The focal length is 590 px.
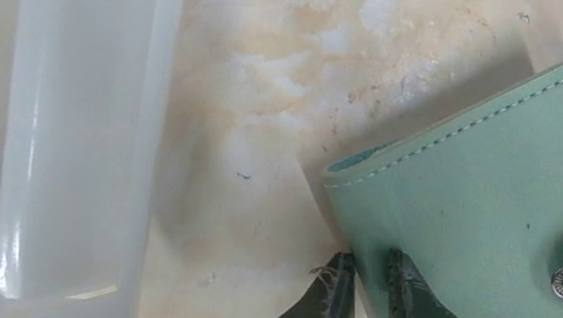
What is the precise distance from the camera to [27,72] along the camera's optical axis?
137 mm

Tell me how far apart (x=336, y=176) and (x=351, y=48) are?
0.032 metres

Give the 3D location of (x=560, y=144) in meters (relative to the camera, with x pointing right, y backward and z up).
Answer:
(0.065, -0.128, 0.004)

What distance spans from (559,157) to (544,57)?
3.3 cm

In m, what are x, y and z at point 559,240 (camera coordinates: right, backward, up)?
(0.067, -0.132, -0.019)

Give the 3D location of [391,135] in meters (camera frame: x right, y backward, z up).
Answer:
(0.028, -0.148, 0.006)

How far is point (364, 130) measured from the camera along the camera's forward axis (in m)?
0.147

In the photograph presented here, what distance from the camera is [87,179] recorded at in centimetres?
14.4

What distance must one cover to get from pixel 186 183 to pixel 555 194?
8.8 centimetres

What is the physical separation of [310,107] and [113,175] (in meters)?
0.049

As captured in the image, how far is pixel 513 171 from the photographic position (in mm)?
131

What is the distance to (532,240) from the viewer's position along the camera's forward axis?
134 millimetres

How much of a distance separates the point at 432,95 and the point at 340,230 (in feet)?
0.138

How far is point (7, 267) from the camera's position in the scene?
145 millimetres

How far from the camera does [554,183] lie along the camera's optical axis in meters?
0.130

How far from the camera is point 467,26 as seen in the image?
5.69 inches

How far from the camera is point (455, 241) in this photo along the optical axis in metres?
0.137

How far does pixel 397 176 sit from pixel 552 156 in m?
0.037
